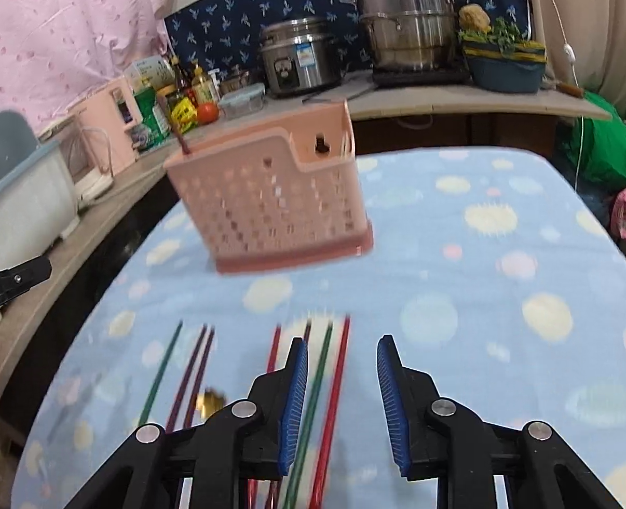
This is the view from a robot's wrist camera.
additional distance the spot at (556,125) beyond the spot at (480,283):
43.5 cm
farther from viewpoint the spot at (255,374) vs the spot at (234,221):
The spot at (234,221)
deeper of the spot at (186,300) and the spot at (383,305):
The spot at (186,300)
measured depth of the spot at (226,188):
29.7 cm
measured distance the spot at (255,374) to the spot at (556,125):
100.3 cm
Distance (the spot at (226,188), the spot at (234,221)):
3.9 cm
